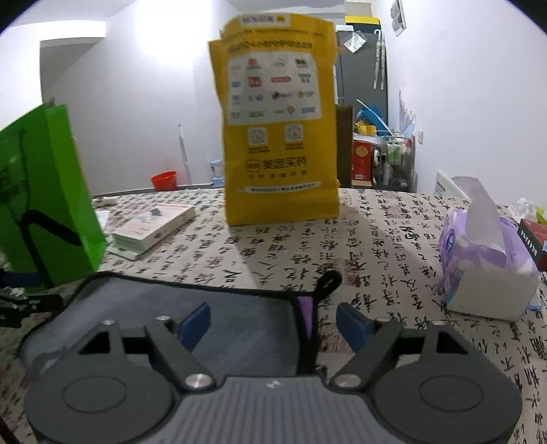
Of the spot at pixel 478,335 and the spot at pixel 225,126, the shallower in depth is the spot at pixel 478,335.
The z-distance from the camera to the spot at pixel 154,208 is 46.2 cm.
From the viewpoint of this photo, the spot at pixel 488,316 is 18.6 cm away.
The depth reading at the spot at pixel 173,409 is 4.4 cm.
